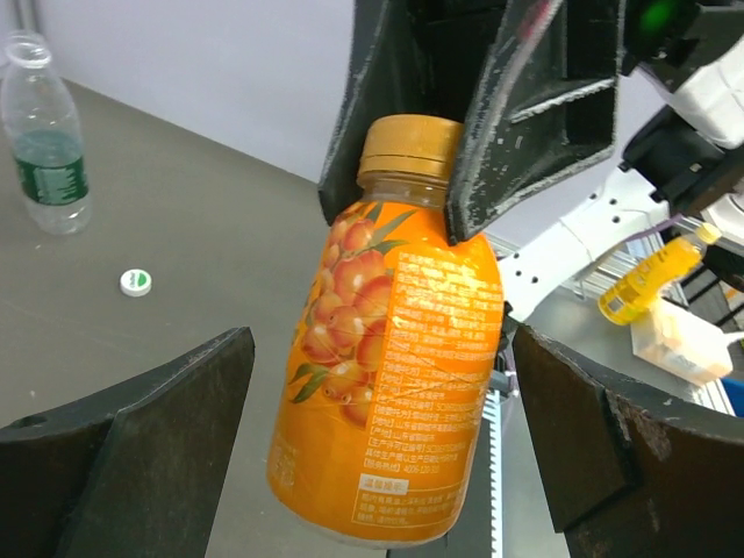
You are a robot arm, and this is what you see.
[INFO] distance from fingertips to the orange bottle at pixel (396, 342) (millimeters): 37
